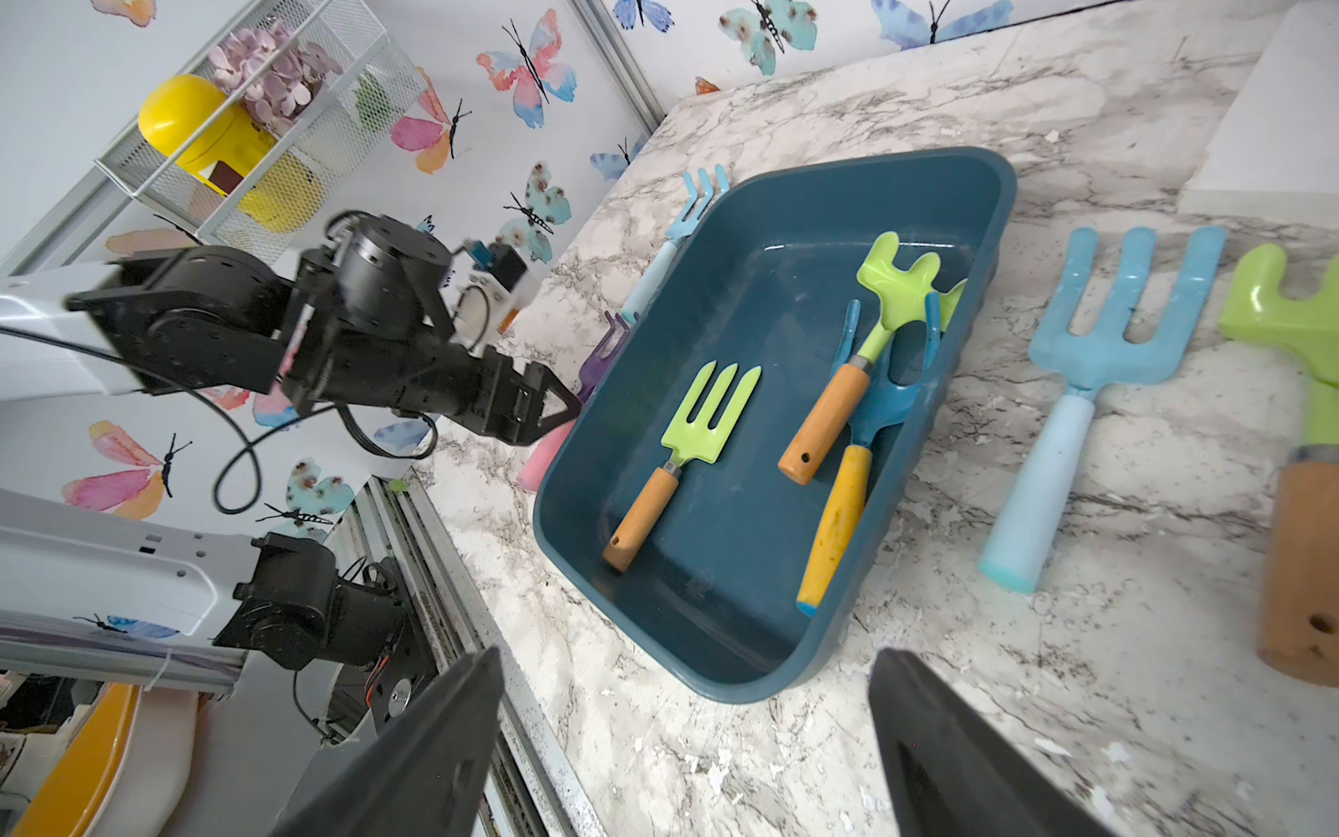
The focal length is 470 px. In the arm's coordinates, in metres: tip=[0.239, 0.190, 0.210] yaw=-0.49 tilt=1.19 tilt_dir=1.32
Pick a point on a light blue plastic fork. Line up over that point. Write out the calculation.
Light blue plastic fork: pixel (1115, 342)
Spot straight below the gripper: (885, 758)
Offset right in the image ≈ 0.172 m
Offset up in the image ≈ 0.173 m
Image right, in the arm's axes = (cos(yaw), sin(yaw)) = (cos(-0.49), sin(-0.49)) = (0.882, -0.471)
Image up, in the arm's axes = (-sin(yaw), cos(yaw)) = (0.471, 0.882)
Move = offset right · image right + offset up · image up = 0.172 · (0.882, -0.471) + 0.173 · (0.471, 0.882) = (0.233, 0.072) m
New position = tip + move = (0.239, 0.190) + (0.233, 0.072) = (0.472, 0.262) m
Distance to move = √(0.233² + 0.072²) = 0.244 m
Lined up before moving (within 0.02 m)? 0.244 ≥ 0.02, so no
